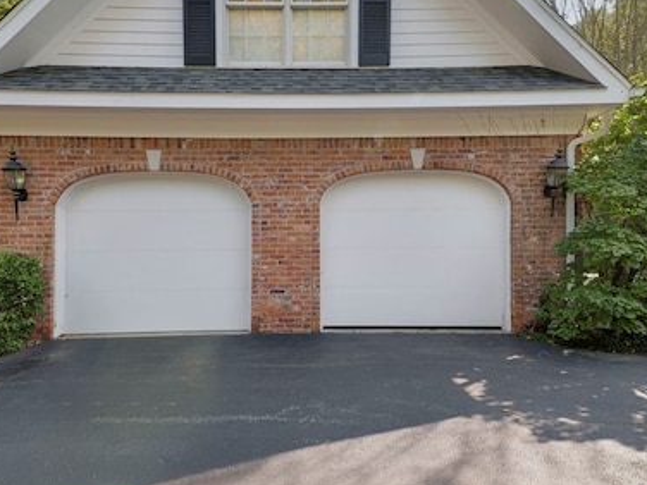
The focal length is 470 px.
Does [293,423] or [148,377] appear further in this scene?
[148,377]

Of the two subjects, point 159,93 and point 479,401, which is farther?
point 159,93

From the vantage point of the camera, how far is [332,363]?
17.3ft

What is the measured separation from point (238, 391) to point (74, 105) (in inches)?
148

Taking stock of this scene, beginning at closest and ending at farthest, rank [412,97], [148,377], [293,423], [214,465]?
[214,465], [293,423], [148,377], [412,97]

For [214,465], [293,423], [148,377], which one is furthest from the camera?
[148,377]

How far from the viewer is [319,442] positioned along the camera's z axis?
11.6ft

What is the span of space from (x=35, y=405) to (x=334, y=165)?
169 inches

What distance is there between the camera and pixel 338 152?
631 centimetres

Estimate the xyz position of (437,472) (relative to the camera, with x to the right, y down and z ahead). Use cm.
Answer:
(71, 146, 322)

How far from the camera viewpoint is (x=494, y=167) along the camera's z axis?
649cm

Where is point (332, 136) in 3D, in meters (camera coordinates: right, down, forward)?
(0.10, -1.42, 6.26)

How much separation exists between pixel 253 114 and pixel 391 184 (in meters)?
2.11

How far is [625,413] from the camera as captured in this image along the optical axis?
4.25 metres

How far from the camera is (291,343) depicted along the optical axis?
603cm

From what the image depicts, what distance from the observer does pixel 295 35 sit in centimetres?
636

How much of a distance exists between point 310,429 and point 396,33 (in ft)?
16.9

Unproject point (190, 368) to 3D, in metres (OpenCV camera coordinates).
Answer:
(-1.45, 1.34, 5.05)

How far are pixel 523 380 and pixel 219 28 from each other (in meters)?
5.51

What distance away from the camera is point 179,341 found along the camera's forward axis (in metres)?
6.08

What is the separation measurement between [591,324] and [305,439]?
4104 mm

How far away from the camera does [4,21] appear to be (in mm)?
5144

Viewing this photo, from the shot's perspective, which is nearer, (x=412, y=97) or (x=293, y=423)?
(x=293, y=423)
